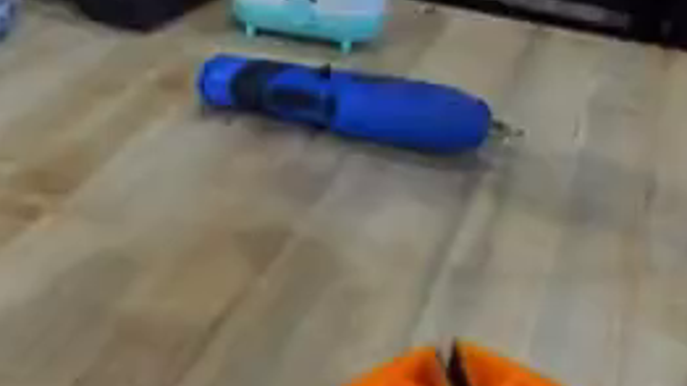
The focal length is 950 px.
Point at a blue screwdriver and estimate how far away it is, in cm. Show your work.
Location: (392, 111)
Edges: (199, 71), (490, 129)
Apparent size = sqrt((490 - 199)^2 + (129 - 71)^2) = 297 px
True size: about 20.6 cm
Distance = focal length * true size / apparent size = 950 * 20.6 / 297 = 65.9 cm
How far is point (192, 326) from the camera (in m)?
0.48
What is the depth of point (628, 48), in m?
0.87
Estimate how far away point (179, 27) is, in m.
0.84
